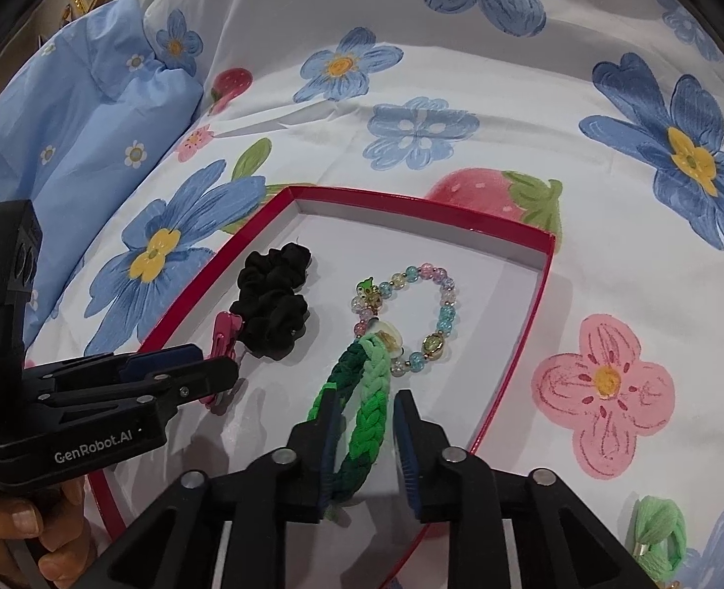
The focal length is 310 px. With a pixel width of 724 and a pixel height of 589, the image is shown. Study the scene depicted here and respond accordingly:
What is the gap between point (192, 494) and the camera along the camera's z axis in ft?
0.185

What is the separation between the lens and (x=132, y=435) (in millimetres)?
72

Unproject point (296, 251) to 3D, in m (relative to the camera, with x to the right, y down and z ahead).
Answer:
(-0.044, -0.029, 0.203)

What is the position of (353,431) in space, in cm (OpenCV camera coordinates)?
(-0.4, 6.2, 12.9)

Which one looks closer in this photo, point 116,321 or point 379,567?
point 379,567

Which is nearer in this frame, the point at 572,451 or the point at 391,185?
the point at 572,451

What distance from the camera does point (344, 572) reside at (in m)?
0.091

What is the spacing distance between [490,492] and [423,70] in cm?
36.9

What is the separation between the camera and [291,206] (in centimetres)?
25.5

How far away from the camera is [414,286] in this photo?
0.175 meters

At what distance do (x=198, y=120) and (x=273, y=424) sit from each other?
0.564 metres

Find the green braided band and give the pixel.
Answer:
[360, 401]

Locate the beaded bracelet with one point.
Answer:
(447, 296)

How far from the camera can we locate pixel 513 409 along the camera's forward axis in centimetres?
11.9

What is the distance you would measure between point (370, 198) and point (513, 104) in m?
0.184

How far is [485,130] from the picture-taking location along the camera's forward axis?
226 mm

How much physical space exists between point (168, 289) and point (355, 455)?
0.224 metres

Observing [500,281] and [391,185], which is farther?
[391,185]

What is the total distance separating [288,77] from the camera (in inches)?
13.86
